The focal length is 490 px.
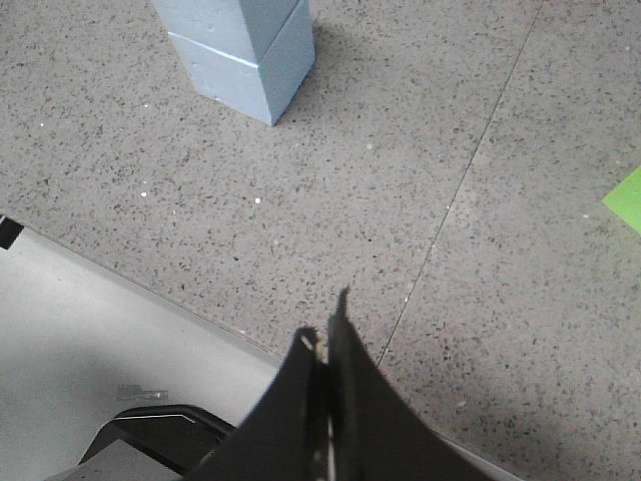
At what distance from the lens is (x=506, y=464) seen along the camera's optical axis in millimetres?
250

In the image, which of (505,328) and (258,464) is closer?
(258,464)

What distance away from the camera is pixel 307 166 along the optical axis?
1.038 ft

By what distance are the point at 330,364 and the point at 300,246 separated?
0.203 meters

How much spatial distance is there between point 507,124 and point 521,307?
0.118m

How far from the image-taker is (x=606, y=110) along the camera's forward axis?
31.6cm

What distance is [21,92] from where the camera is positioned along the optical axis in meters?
0.351

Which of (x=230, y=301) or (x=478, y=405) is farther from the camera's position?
(x=230, y=301)

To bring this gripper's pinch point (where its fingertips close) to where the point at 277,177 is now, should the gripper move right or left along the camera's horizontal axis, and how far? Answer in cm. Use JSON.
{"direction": "left", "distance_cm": 2.8}

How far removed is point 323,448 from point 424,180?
0.780 ft

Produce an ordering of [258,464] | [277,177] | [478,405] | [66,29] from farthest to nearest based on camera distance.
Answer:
[66,29]
[277,177]
[478,405]
[258,464]

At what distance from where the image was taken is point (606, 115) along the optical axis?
0.315m

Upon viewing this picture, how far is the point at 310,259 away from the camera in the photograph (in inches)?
11.59

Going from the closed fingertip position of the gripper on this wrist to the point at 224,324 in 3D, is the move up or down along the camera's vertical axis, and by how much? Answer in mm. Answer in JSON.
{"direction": "down", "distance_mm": 23}

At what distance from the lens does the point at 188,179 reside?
0.319 metres

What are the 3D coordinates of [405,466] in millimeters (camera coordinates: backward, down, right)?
(-63, 30, 11)

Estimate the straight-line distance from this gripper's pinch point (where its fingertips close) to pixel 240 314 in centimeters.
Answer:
17.7

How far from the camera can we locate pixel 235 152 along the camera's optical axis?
0.323 m

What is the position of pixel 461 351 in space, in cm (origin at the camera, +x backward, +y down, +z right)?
(-27.0, 6.7, 7.8)

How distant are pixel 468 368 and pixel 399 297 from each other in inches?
2.05

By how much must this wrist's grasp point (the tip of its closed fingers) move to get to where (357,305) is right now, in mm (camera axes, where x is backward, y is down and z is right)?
(-166, 12, 20)

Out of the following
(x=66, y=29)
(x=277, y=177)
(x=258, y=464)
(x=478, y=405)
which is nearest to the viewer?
(x=258, y=464)

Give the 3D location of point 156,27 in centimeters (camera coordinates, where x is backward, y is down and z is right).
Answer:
(-36.4, -14.7, -11.8)

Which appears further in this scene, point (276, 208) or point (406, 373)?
point (276, 208)

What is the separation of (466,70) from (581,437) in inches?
9.04

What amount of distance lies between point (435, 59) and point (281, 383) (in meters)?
0.302

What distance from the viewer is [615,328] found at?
269 millimetres
